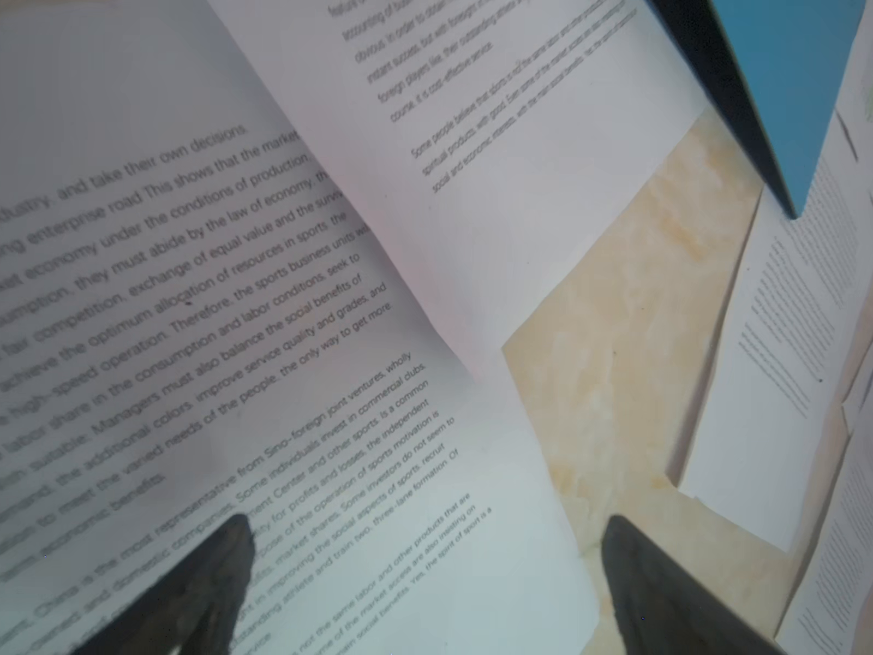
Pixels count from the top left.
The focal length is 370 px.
(1) How much more forward travel do the fingers need to be level with the sheet seen at (489, 124) in mm?
Solution: 97
(2) Lateral offset, tool tip to the sheet seen at (489, 124) in mm? Positive means right.
Solution: 27
